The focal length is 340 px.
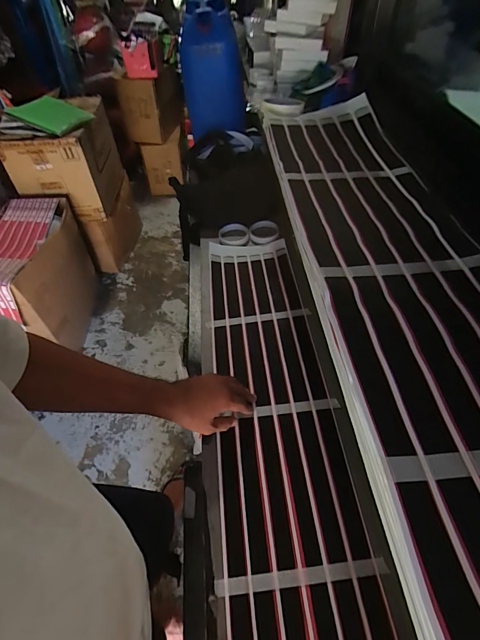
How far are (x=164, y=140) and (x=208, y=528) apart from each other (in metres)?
2.682

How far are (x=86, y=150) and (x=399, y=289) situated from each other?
178.4 centimetres

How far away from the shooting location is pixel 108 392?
18.12 inches

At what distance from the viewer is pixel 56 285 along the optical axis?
1.636 metres

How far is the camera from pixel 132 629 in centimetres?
30.9

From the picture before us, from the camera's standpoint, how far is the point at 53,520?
10.73 inches

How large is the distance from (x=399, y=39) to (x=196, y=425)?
84.3 centimetres

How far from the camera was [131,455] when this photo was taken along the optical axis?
4.573 ft

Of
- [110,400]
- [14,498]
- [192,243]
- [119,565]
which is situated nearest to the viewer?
[14,498]

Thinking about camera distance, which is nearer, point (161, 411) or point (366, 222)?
point (161, 411)

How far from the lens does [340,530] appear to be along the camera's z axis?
1.674 ft

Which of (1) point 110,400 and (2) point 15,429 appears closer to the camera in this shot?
(2) point 15,429

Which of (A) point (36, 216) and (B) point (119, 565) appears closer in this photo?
(B) point (119, 565)

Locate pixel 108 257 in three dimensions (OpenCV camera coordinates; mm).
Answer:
(-771, -365, 2021)

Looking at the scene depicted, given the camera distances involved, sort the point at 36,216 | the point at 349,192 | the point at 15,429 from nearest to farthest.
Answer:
the point at 15,429, the point at 349,192, the point at 36,216

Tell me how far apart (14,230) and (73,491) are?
166.8 centimetres

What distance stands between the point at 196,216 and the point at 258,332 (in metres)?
0.471

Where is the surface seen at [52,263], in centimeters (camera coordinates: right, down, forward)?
(-88.0, -26.3, 161.5)

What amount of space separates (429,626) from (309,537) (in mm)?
307

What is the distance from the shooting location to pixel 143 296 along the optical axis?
202.4cm

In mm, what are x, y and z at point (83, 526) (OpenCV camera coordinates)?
(-136, 180, 300)

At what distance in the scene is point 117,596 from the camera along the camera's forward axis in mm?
301

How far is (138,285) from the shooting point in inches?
80.49
